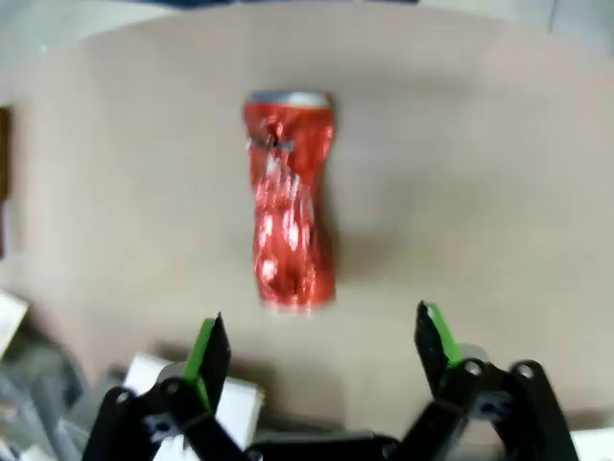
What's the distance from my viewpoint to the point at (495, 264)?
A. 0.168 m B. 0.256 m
A

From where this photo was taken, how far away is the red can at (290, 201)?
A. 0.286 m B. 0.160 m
B

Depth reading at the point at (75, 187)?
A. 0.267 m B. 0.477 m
A

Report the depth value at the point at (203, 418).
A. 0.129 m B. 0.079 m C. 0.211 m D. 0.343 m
B

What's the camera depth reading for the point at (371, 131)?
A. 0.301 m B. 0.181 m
B

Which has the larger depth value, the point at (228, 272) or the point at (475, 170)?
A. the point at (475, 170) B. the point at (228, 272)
B

